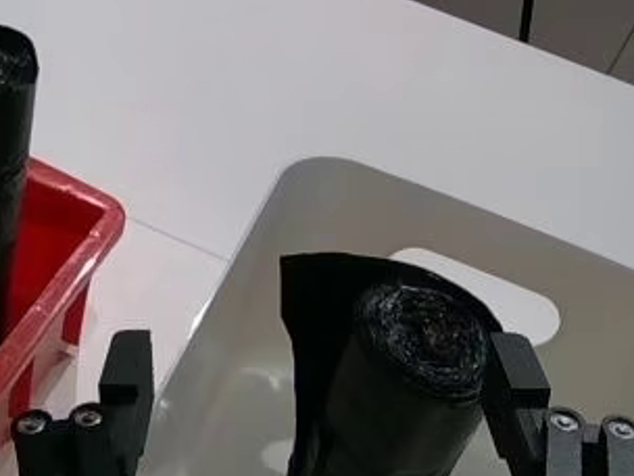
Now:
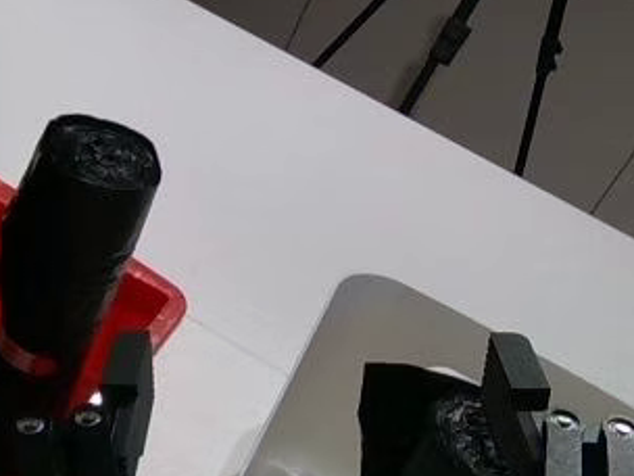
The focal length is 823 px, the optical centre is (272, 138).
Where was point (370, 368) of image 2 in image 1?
[287, 261]
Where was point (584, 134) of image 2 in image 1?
out of view
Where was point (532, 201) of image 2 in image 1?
[528, 62]
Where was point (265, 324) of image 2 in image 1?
[239, 225]
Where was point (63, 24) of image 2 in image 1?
out of view
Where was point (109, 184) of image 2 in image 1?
out of view
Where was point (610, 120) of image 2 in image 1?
out of view
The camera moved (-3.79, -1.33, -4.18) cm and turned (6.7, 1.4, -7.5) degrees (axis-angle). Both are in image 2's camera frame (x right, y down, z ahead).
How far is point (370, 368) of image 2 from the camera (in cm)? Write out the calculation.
In image 1: (287, 261)
Lens distortion: small
Corrected for the turn = (287, 261) rotated by (-6.7, -1.4, 7.5) degrees = (244, 361)
Shift in x = 244 - 370 = -126 px
Pixels from centre = 244 - 272 = -28 px
Depth = (focal length · move right - pixels from centre · move ahead) / shift = (823 · (-3.79) - (-28) · (-4.18)) / (-126) = (-3119.17 - 117.04) / (-126) = -3236.21 / (-126) = 25.7 cm
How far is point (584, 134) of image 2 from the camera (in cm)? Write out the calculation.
In image 1: out of view, so can't triangulate
Depth ≈ 202.5 cm
